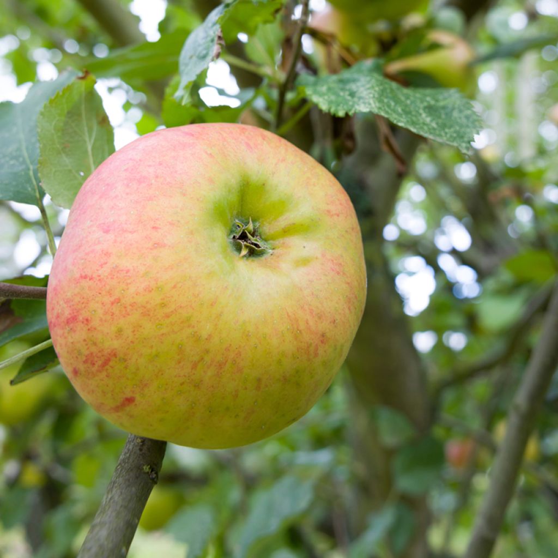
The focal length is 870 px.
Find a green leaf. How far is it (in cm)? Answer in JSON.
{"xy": [396, 103], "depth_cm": 26.7}
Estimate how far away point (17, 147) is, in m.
0.300
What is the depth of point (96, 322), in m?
0.228
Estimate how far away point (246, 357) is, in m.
0.228
